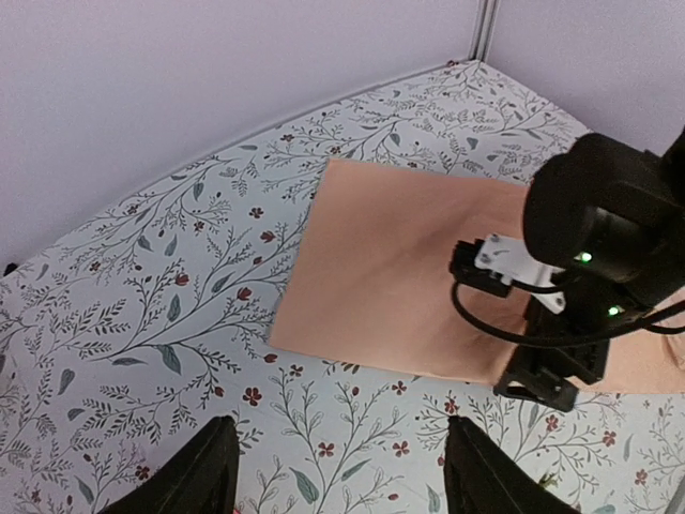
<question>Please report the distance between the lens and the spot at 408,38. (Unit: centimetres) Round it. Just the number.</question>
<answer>58</answer>
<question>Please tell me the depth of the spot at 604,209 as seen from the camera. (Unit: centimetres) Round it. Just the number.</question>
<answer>13</answer>
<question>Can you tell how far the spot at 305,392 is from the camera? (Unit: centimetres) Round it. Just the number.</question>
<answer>30</answer>
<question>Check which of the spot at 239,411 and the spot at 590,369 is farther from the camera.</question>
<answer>spot at 239,411</answer>
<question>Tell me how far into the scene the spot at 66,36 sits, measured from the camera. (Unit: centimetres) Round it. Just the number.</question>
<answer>27</answer>
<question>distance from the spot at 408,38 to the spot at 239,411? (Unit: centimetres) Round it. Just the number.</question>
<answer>64</answer>
